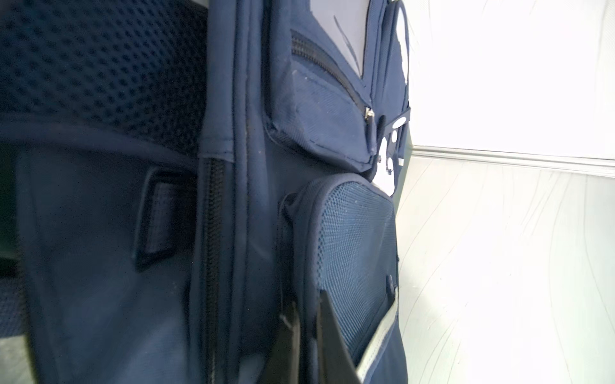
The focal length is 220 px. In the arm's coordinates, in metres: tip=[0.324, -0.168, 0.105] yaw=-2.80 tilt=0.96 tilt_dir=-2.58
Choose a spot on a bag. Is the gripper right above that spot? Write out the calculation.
Bag: at (199, 176)
Going straight down, the gripper lands at: (251, 279)
Offset right in the picture ≈ -0.021 m
Offset up in the picture ≈ 0.056 m
Picture right, in the arm's axes = (cos(yaw), sin(yaw)) = (cos(-2.80), sin(-2.80)) = (-0.942, -0.335)
Picture up, in the arm's axes = (-sin(yaw), cos(yaw)) = (0.335, -0.942)
Move = offset right × picture right + offset up × picture up = -0.021 × (-0.942, -0.335) + 0.056 × (0.335, -0.942) = (0.039, -0.046) m
Goal = tip + move = (0.324, -0.168) + (0.039, -0.046) = (0.363, -0.214) m
Length of the move = √(0.039² + (-0.046)²) = 0.060 m
Lined up (within 0.02 m)? 0.060 ≥ 0.02, so no
